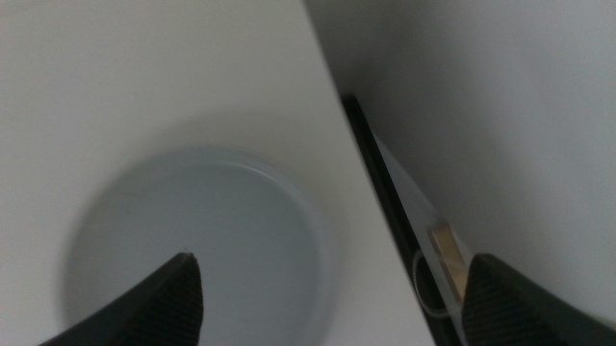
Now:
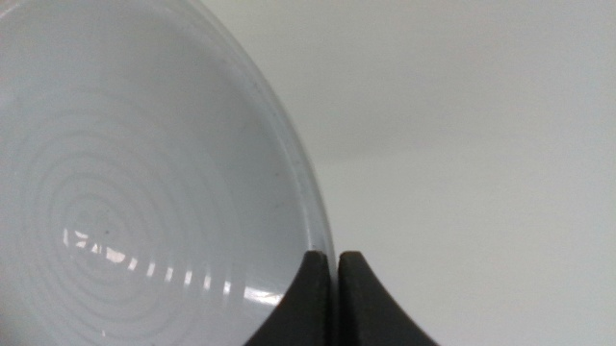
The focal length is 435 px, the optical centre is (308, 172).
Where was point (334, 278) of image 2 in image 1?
on the gripper
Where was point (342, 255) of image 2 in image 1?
on the gripper
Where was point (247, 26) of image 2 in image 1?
out of view
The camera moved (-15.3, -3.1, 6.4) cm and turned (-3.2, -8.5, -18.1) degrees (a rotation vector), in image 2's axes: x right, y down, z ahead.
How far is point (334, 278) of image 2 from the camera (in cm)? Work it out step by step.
In image 1: it moves with the camera, so can't triangulate
Estimated depth ≈ 11.6 cm
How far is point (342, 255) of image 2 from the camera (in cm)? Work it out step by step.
In image 1: it moves with the camera, so can't triangulate
Estimated depth ≈ 11.6 cm
